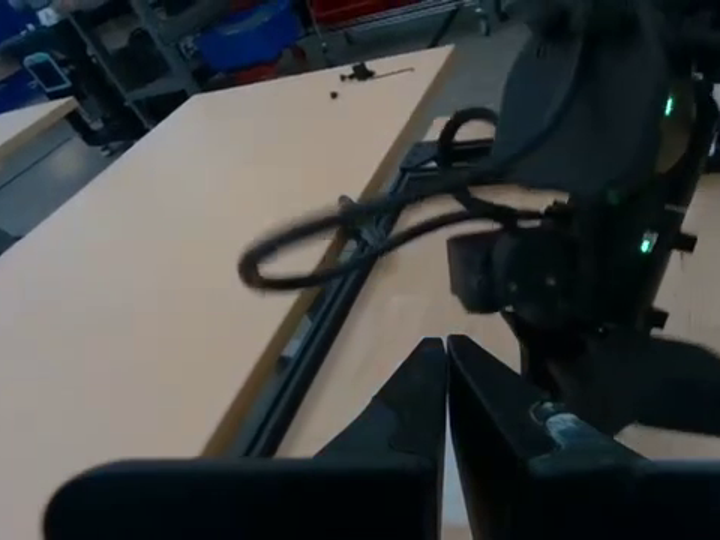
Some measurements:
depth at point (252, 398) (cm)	46.2
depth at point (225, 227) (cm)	72.0
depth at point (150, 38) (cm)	297.7
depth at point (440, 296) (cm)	47.6
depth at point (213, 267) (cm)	65.1
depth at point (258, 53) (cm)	274.0
